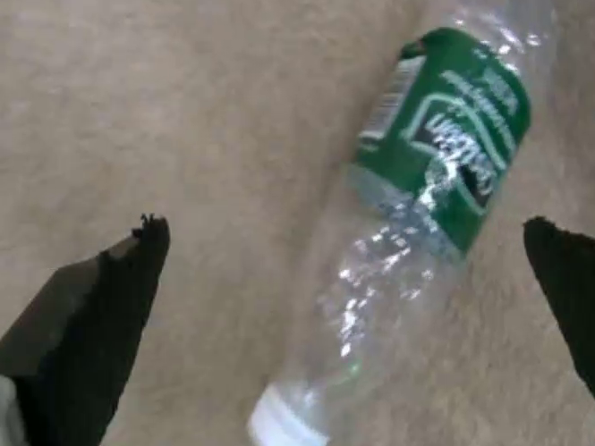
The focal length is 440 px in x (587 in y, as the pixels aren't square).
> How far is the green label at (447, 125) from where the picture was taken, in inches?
6.6 in
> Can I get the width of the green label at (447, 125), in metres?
0.056 m
